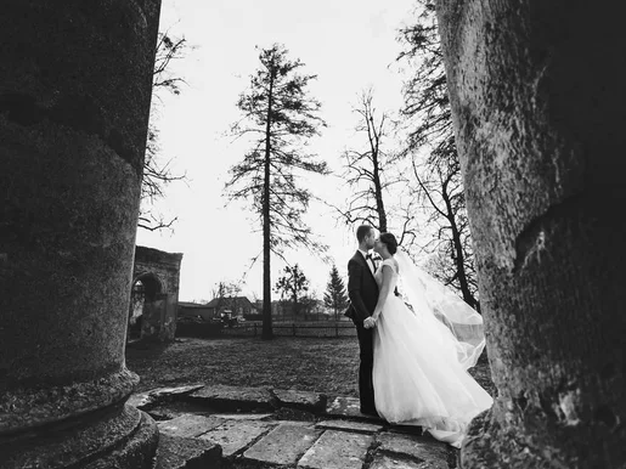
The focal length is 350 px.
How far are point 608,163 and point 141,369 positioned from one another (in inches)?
351

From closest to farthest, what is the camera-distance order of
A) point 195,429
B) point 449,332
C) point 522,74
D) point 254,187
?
point 522,74, point 195,429, point 449,332, point 254,187

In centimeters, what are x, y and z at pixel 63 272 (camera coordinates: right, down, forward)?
(-89, 14, 122)

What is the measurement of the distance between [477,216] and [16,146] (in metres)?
1.48

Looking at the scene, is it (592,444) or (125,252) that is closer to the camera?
(592,444)

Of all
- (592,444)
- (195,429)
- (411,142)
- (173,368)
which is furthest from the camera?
(411,142)

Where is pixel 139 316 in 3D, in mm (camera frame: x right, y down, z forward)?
(-8036, 3785, 16016)

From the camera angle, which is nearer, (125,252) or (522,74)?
(522,74)

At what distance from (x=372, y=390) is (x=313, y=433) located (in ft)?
3.04

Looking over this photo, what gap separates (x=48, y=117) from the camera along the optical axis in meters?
1.24

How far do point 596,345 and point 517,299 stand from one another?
16 cm

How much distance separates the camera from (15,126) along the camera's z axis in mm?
1171

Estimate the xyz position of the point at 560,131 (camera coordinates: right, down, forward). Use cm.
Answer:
(49, -21, 73)

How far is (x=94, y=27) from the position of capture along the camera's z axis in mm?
1437

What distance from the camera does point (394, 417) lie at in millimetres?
3227

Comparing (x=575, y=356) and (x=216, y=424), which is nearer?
(x=575, y=356)

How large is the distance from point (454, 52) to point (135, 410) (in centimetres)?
188

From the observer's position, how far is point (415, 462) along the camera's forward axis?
247cm

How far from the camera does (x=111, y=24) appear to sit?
151cm

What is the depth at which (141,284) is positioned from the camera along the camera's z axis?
17067 mm

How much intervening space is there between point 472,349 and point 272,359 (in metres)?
6.55

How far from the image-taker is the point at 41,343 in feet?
3.77

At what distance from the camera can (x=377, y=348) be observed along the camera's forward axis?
3.82 metres
